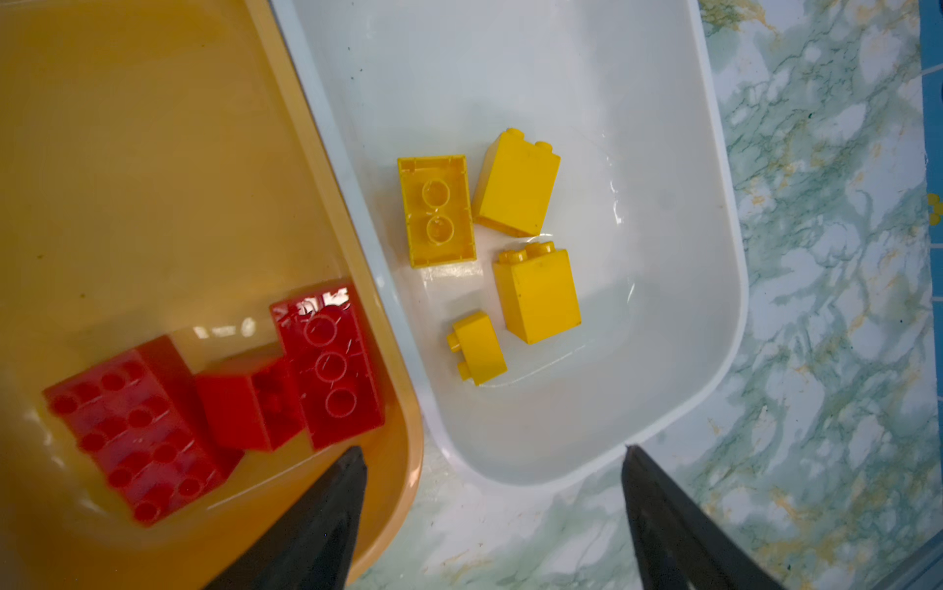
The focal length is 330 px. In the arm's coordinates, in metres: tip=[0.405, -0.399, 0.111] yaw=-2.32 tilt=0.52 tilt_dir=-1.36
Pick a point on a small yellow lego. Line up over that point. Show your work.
Small yellow lego: pixel (518, 168)
Going straight down, the gripper lands at: (441, 381)
Error right in the picture ≈ 0.034 m
Error up in the picture ≈ 0.094 m
Picture right, in the arm's axes = (cos(yaw), sin(yaw)) = (cos(-2.32), sin(-2.32)) = (-0.681, -0.732)
Picture up, in the arm's axes = (-sin(yaw), cos(yaw)) = (0.732, -0.681)
Move = error right × picture right + error up × picture up = 0.034 × (-0.681, -0.732) + 0.094 × (0.732, -0.681) = (0.046, -0.089) m
Target = tip + move = (0.405, -0.399) + (0.046, -0.089) = (0.451, -0.488) m
Distance to move = √(0.046² + (-0.089)²) = 0.100 m
Lined up already (within 0.02 m)? 0.100 ≥ 0.02, so no
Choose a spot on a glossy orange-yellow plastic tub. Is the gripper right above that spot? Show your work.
Glossy orange-yellow plastic tub: pixel (175, 214)
Going straight down, the gripper lands at: (441, 381)
Error right in the picture ≈ -0.113 m
Error up in the picture ≈ 0.074 m
Picture right, in the arm's axes = (cos(yaw), sin(yaw)) = (cos(-2.32), sin(-2.32)) = (-0.681, -0.732)
Picture up, in the arm's axes = (-sin(yaw), cos(yaw)) = (0.732, -0.681)
Move = error right × picture right + error up × picture up = -0.113 × (-0.681, -0.732) + 0.074 × (0.732, -0.681) = (0.131, 0.032) m
Target = tip + move = (0.405, -0.399) + (0.131, 0.032) = (0.536, -0.367) m
Distance to move = √(0.131² + 0.032²) = 0.135 m
Lined up (within 0.02 m)? 0.135 ≥ 0.02, so no
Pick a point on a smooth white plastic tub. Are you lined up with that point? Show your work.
Smooth white plastic tub: pixel (420, 76)
Going straight down, the gripper lands at: (441, 381)
Error right in the picture ≈ -0.007 m
Error up in the picture ≈ 0.142 m
Picture right, in the arm's axes = (cos(yaw), sin(yaw)) = (cos(-2.32), sin(-2.32)) = (-0.681, -0.732)
Picture up, in the arm's axes = (-sin(yaw), cos(yaw)) = (0.732, -0.681)
Move = error right × picture right + error up × picture up = -0.007 × (-0.681, -0.732) + 0.142 × (0.732, -0.681) = (0.109, -0.092) m
Target = tip + move = (0.405, -0.399) + (0.109, -0.092) = (0.514, -0.491) m
Distance to move = √(0.109² + (-0.092)²) = 0.143 m
Lined up (within 0.02 m)? 0.143 ≥ 0.02, so no
